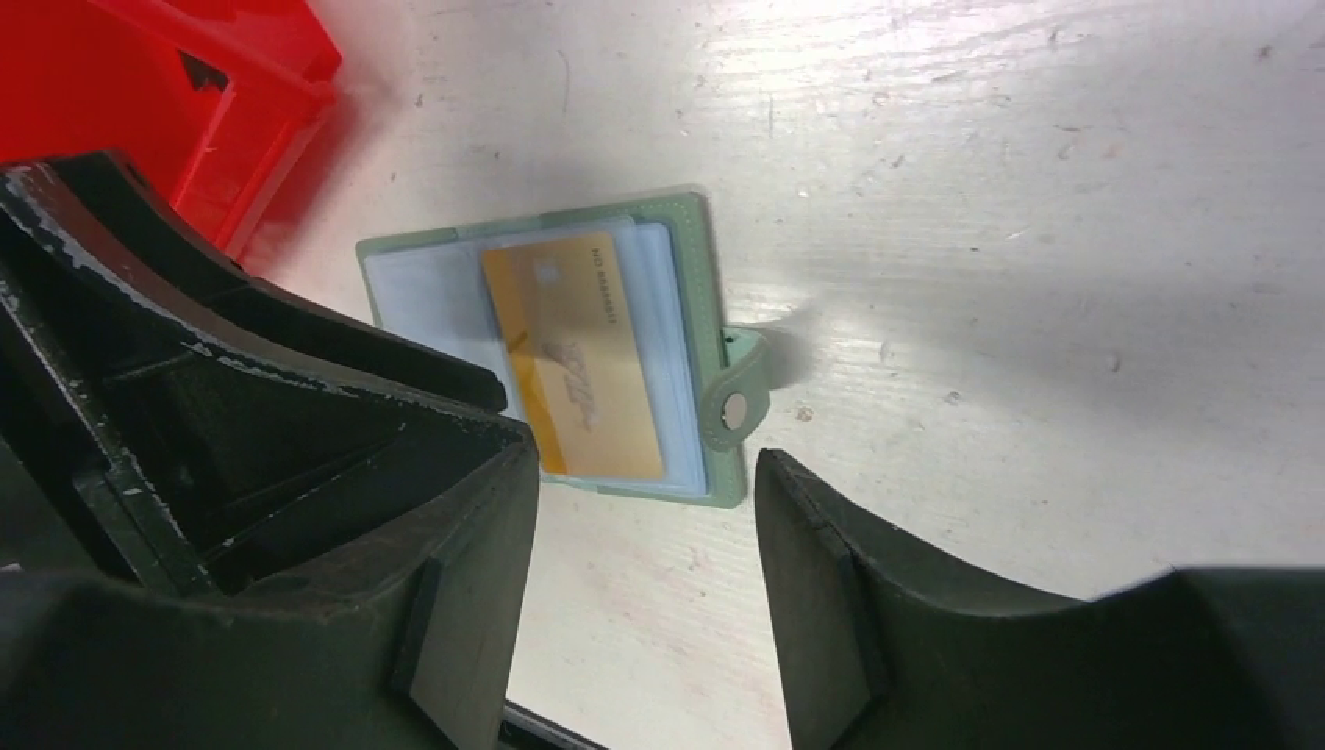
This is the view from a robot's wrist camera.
how big is the tan-yellow credit card lengthwise
Use a full sentence. -> Measured along its longest side, the tan-yellow credit card is about 0.085 m.
Depth estimate for the tan-yellow credit card, please. Use a full sentence. -> The distance between the lens and the tan-yellow credit card is 0.226 m.
